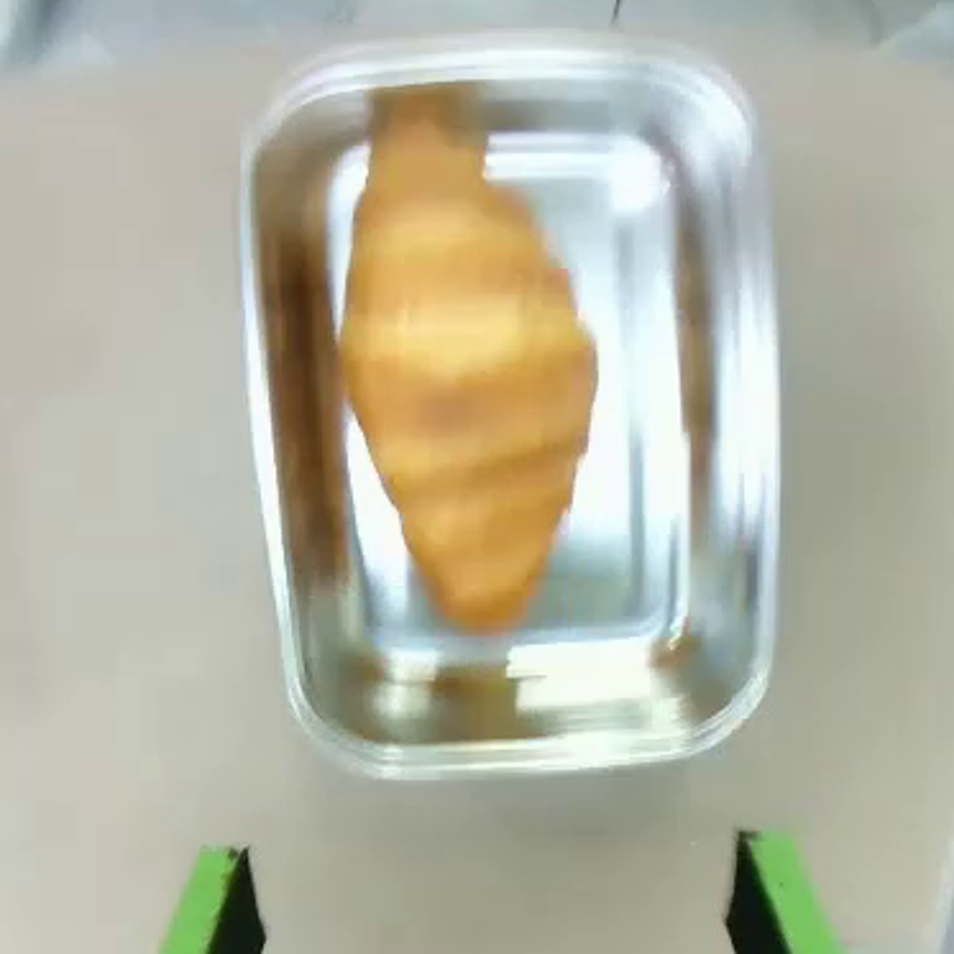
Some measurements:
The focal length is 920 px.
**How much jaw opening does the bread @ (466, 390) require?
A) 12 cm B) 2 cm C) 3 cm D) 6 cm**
D) 6 cm

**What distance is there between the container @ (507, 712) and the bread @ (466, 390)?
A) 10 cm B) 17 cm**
A) 10 cm

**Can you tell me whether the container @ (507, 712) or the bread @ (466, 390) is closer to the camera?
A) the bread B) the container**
A) the bread

